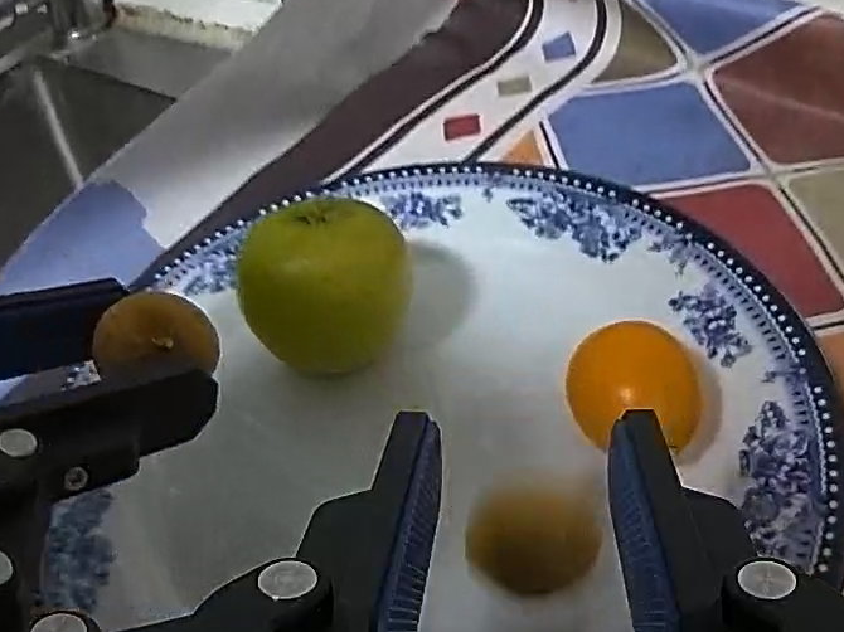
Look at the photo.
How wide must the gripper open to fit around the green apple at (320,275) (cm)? 5
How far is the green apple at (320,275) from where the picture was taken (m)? 0.20
